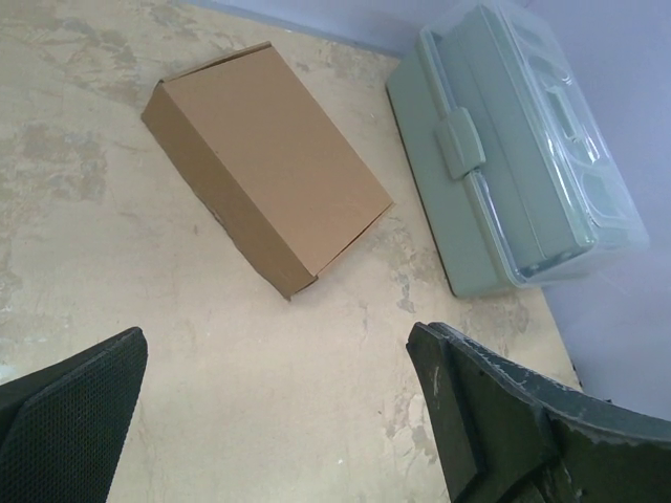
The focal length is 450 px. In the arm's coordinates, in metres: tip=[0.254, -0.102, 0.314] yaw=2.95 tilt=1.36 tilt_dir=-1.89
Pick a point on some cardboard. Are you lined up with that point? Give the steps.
Cardboard: pixel (269, 165)
Where the gripper would land, going straight down: (117, 426)
Error right in the image: about 0.095 m
Error up in the image: about 0.269 m
Image right, in the arm's axes = (cos(yaw), sin(yaw)) = (cos(2.95), sin(2.95)) = (-0.982, 0.190)
Image up, in the arm's axes = (-sin(yaw), cos(yaw)) = (-0.190, -0.982)
Move = error right * image right + error up * image up = 0.095 * (-0.982, 0.190) + 0.269 * (-0.190, -0.982) = (-0.144, -0.246) m
Target = tip + move = (0.254, -0.102) + (-0.144, -0.246) = (0.110, -0.348) m
Distance to move = sqrt((-0.144)^2 + (-0.246)^2) = 0.285 m
Lined up (within 0.02 m)? 0.285 >= 0.02, so no
